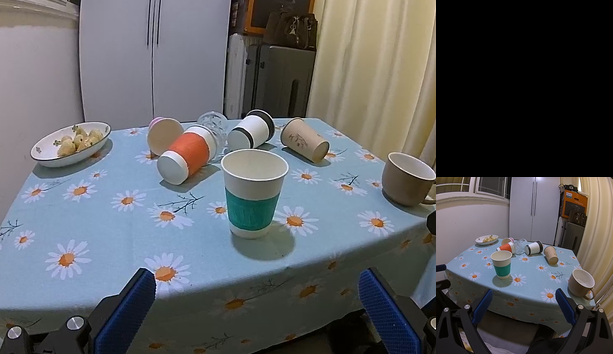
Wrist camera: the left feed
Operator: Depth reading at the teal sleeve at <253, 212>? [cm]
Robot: 27.6
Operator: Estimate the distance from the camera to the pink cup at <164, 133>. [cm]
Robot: 47.6
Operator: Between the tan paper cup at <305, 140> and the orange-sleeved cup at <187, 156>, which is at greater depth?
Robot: tan paper cup
